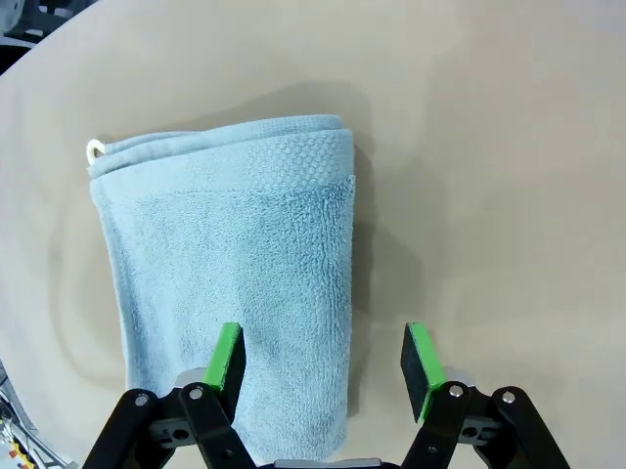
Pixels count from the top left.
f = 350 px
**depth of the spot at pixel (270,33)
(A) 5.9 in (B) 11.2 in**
A

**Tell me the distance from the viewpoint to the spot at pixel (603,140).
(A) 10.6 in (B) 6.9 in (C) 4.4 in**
C

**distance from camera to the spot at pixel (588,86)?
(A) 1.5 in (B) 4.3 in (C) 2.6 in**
B

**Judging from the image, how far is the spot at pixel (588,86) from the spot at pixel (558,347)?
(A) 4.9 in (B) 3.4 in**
A

